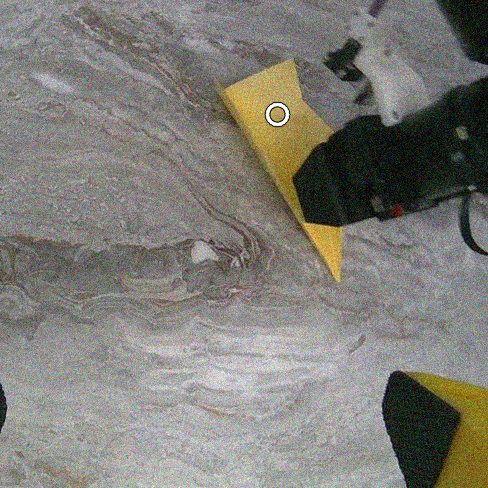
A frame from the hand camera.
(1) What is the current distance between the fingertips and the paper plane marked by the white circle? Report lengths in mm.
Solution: 315
